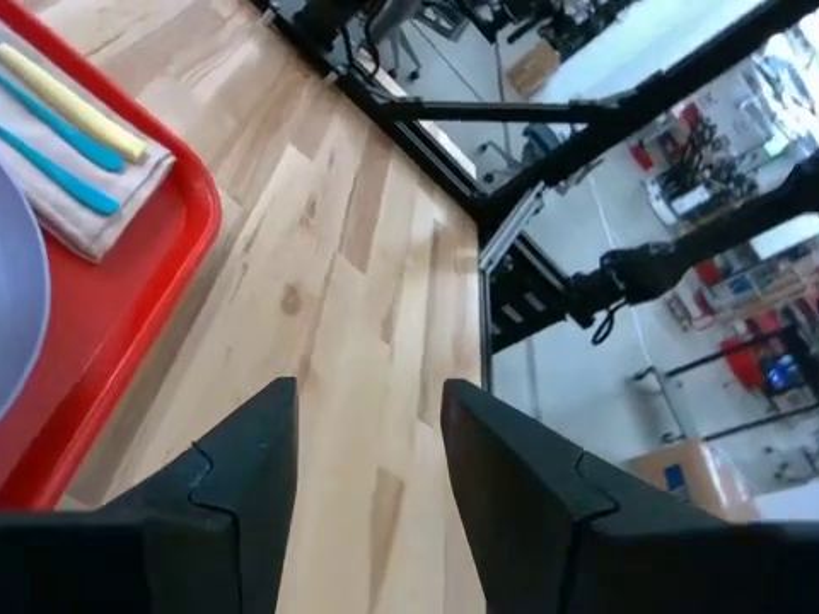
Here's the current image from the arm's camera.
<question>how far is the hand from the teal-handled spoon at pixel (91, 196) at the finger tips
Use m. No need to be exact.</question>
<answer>0.31 m.</answer>
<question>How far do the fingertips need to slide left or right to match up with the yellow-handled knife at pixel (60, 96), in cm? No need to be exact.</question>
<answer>20 cm to the left.</answer>
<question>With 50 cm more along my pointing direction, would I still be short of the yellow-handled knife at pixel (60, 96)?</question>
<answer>No.</answer>
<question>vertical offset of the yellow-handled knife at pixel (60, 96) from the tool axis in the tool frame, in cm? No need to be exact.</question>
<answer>7 cm up.</answer>
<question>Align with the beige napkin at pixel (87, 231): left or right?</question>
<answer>Left.</answer>
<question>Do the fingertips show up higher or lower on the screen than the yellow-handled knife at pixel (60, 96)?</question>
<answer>Lower.</answer>
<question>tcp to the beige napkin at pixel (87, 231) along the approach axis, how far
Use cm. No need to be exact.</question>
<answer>24 cm.</answer>
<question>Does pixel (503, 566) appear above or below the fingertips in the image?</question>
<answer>Below.</answer>
